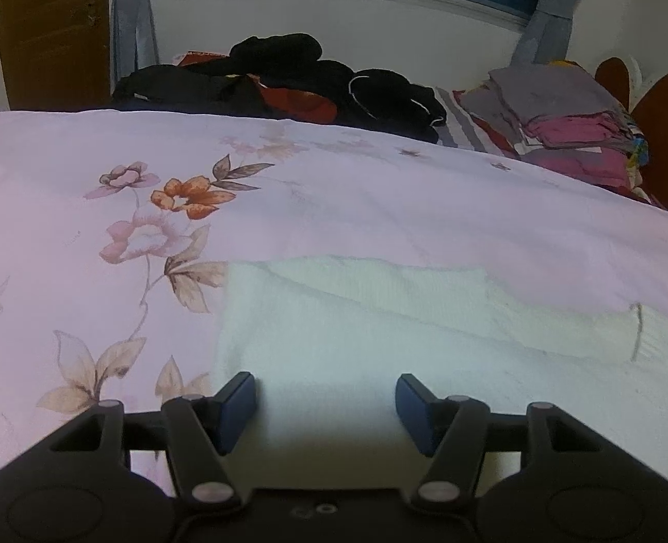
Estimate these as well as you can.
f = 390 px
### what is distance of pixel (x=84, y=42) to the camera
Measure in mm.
1360mm

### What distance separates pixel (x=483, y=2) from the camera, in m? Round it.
1.36m

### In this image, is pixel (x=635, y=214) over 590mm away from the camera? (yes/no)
No

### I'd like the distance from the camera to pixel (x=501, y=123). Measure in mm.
1236mm

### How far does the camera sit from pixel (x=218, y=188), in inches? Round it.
10in

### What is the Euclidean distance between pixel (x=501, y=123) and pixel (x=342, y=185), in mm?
1225mm

